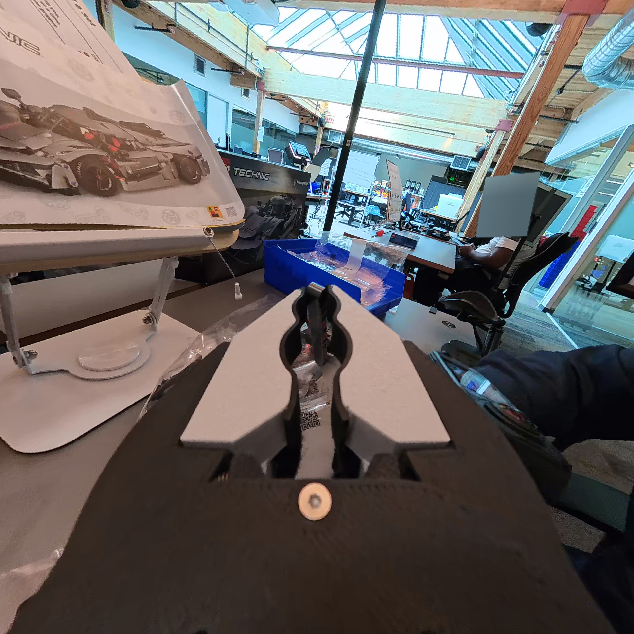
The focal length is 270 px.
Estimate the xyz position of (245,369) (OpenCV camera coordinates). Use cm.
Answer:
(-2.2, 1.6, 8.3)

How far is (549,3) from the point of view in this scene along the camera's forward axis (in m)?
2.696

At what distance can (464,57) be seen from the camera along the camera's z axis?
15.530ft

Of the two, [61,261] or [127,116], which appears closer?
[61,261]

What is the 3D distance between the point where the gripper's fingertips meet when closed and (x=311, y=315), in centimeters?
1.5

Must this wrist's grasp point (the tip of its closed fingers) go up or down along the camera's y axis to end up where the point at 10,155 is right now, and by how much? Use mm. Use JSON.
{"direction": "up", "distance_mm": 105}

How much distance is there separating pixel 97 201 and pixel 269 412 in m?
0.277

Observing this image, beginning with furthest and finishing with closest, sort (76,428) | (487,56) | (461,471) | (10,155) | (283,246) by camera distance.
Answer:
(487,56) > (283,246) > (76,428) > (10,155) > (461,471)

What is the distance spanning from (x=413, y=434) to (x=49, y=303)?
560mm

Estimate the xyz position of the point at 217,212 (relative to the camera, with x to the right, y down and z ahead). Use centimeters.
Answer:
(-12.7, -13.3, 33.9)

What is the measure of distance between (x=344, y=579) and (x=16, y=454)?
0.334m

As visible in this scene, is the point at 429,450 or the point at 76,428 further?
the point at 76,428

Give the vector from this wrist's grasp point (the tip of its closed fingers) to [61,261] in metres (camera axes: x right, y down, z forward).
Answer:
(-0.214, -0.031, 0.071)

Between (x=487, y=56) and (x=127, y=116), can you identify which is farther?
(x=487, y=56)

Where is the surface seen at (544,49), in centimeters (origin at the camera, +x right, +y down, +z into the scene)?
(287.0, -336.9, 335.2)

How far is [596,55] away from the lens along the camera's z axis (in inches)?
106.82

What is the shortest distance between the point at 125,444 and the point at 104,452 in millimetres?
257

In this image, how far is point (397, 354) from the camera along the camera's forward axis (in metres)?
0.089

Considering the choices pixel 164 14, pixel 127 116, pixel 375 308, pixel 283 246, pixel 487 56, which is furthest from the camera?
pixel 164 14

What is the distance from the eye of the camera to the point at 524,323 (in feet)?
10.281

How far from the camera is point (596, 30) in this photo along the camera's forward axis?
10.554 feet

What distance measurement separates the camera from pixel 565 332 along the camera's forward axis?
3179 mm

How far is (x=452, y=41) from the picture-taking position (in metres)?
4.520

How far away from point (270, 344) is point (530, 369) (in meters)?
0.419

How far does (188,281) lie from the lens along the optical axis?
581mm

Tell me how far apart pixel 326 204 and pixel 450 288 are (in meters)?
3.300

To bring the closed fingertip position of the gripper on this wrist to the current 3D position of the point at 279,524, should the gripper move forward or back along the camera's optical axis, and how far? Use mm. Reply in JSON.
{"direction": "back", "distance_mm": 106}
